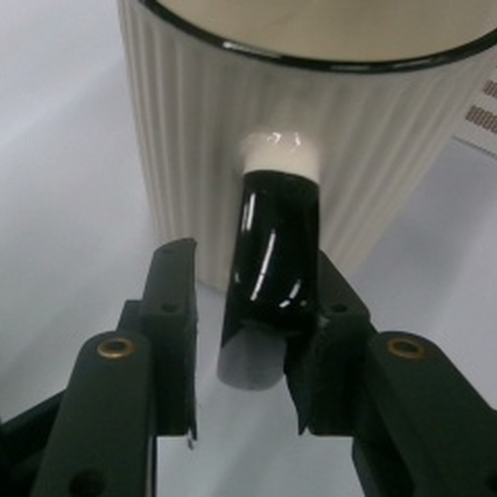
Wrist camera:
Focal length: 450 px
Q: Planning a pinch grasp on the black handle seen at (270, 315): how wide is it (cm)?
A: Something like 1.2cm.
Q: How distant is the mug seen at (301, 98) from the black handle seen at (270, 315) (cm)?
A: The distance is about 3.9cm.
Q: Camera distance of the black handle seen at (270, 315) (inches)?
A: It's about 2.5in away.
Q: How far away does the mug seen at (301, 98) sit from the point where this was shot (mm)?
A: Depth: 77mm.
